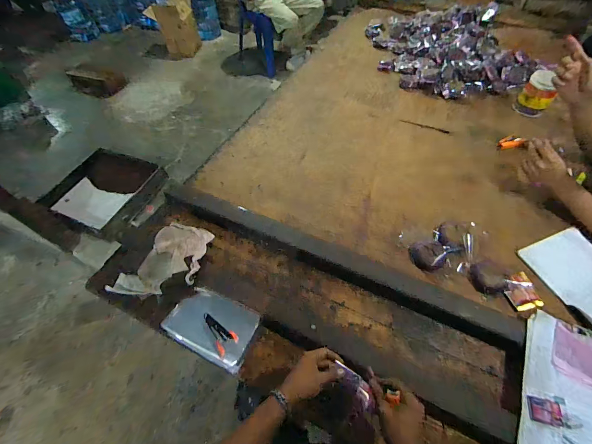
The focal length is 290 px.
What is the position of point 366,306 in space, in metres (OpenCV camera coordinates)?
(0.172, 0.204, 0.695)

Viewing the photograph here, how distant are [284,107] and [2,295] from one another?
5.392 feet

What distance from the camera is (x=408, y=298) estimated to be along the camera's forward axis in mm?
693

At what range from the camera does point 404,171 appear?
3.135ft

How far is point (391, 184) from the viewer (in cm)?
92.7

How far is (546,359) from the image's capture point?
0.579 m

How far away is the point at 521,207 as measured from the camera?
86.1 cm

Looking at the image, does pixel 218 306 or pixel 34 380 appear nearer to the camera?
pixel 218 306

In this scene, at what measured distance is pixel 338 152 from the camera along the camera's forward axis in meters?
1.013

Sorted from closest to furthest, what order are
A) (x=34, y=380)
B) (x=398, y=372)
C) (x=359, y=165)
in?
1. (x=398, y=372)
2. (x=359, y=165)
3. (x=34, y=380)

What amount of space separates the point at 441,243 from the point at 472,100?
74.1cm

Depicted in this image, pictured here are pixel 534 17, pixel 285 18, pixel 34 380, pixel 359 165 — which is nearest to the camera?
pixel 359 165

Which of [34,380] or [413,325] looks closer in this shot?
[413,325]

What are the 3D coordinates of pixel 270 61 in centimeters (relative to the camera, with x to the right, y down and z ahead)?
(-21.7, -135.4, 241.8)

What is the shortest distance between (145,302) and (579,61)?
1278 mm

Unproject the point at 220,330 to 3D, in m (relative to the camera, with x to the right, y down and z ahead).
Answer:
(-0.170, 0.246, 0.648)

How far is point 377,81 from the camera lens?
1254mm

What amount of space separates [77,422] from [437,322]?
152.5 centimetres

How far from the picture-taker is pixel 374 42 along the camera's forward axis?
142.7 centimetres

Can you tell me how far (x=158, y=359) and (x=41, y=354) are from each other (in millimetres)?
539

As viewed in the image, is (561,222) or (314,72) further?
(314,72)

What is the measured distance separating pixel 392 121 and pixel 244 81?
1.547m

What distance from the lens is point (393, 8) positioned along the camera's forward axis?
163.6cm
